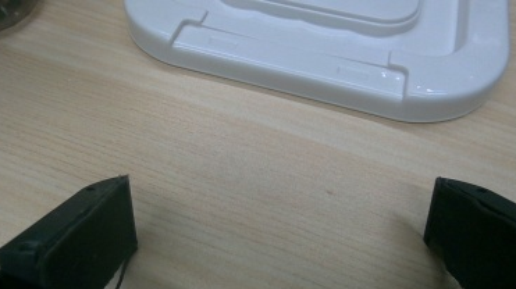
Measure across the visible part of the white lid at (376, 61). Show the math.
Real span ≈ 13.6 cm
Edges: (166, 61), (506, 61)
Span in pixels = 506 - 166 = 340 px
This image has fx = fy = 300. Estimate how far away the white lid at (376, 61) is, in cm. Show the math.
Depth = focal length · real span / span in pixels = 300 · 13.6 / 340 = 12.0 cm
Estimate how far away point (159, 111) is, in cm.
12.0
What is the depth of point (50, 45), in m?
0.137
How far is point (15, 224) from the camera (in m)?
0.099
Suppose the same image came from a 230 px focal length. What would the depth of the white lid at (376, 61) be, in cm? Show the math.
Depth = focal length · real span / span in pixels = 230 · 13.6 / 340 = 9.2 cm
